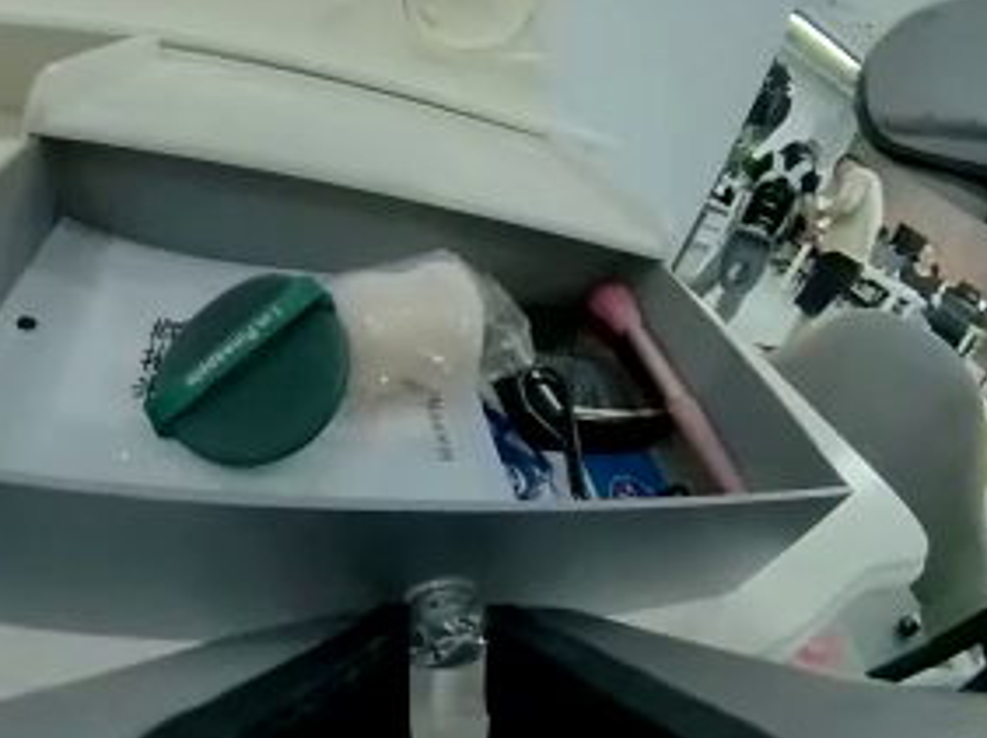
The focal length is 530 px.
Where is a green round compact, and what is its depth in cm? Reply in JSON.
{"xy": [246, 375], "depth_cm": 13.6}
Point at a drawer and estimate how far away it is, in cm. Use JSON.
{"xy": [306, 508], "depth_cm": 9.6}
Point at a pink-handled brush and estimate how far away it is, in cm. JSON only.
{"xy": [673, 389], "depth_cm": 18.3}
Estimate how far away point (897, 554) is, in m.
0.204
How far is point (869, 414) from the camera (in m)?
0.552
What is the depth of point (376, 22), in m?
0.366
